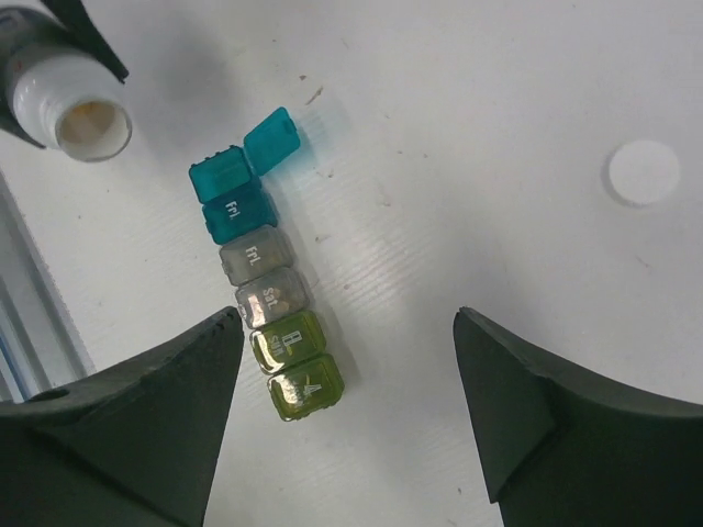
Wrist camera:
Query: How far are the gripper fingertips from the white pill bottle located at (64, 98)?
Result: 165 mm
